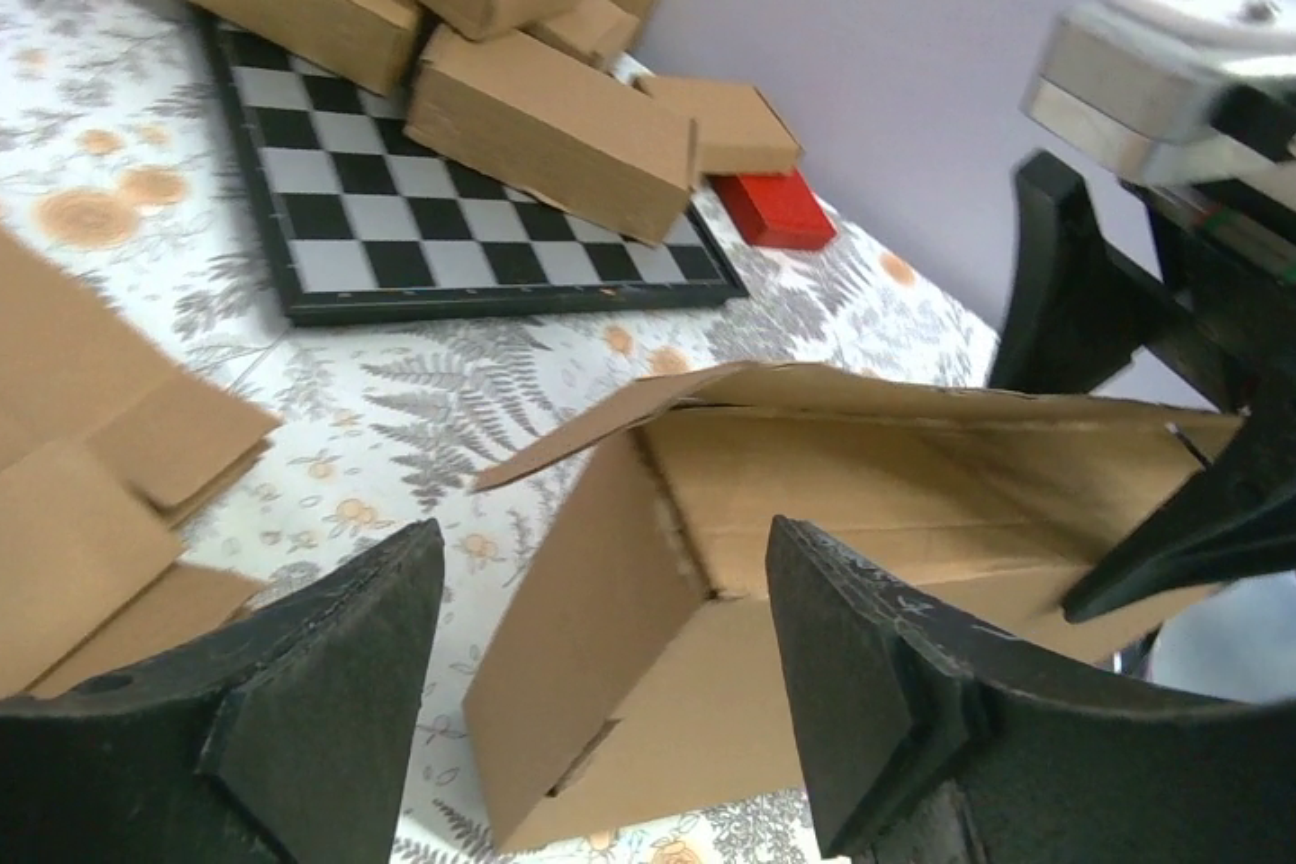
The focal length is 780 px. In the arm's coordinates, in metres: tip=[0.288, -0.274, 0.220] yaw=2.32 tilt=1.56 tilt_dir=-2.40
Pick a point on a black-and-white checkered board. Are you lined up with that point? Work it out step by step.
Black-and-white checkered board: at (404, 242)
Spot straight below the gripper: (394, 798)
Gap right in the picture ≈ -0.052 m
Gap up in the picture ≈ 0.280 m
Picture right, in the arm's axes = (cos(yaw), sin(yaw)) = (cos(2.32), sin(2.32)) = (-0.681, 0.732)
Picture up, in the arm's axes = (-sin(yaw), cos(yaw)) = (-0.732, -0.681)
Move = gap right × picture right + gap up × picture up = -0.052 × (-0.681, 0.732) + 0.280 × (-0.732, -0.681) = (-0.170, -0.229) m
New position = tip + move = (0.288, -0.274) + (-0.170, -0.229) = (0.118, -0.503) m
Length of the move = √((-0.170)² + (-0.229)²) = 0.285 m
Lined up (within 0.02 m)? 0.285 ≥ 0.02, so no
